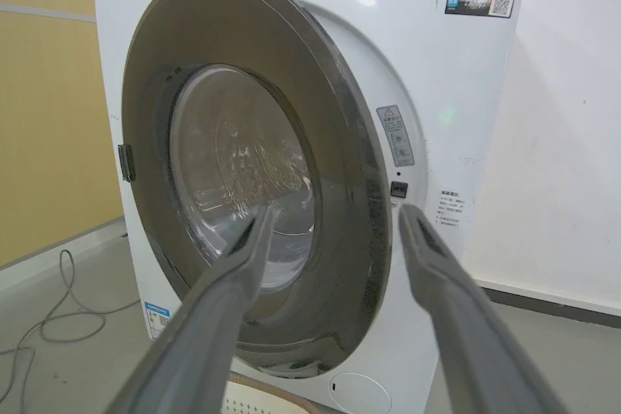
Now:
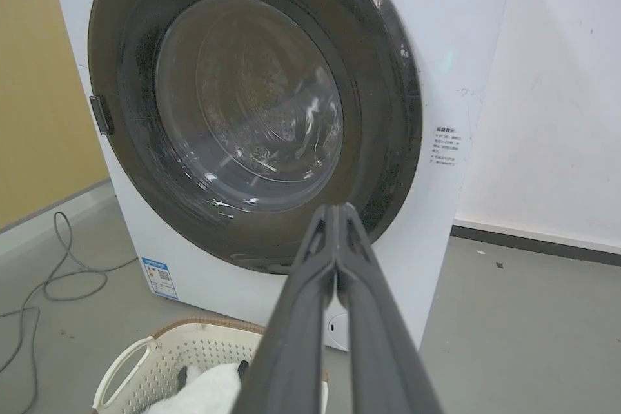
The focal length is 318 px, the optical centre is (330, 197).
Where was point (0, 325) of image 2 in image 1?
out of view
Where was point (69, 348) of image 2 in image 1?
[60, 393]
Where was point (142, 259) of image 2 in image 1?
[144, 303]
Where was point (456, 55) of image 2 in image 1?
[459, 128]
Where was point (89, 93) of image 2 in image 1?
[118, 142]
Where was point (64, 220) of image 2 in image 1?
[68, 258]
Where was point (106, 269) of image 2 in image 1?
[105, 312]
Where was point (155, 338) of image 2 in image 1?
hidden
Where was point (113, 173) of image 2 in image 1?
[128, 216]
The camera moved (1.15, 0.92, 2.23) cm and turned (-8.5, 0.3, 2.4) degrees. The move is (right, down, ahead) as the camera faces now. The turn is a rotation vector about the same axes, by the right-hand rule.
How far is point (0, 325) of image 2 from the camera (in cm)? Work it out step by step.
Same point in image 1: out of view, so can't triangulate
Depth by eye ≈ 69.3 cm
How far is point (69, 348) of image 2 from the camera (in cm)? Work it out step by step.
Same point in image 1: (60, 393)
Lens distortion: too large to triangulate
Depth by eye ≈ 65.4 cm
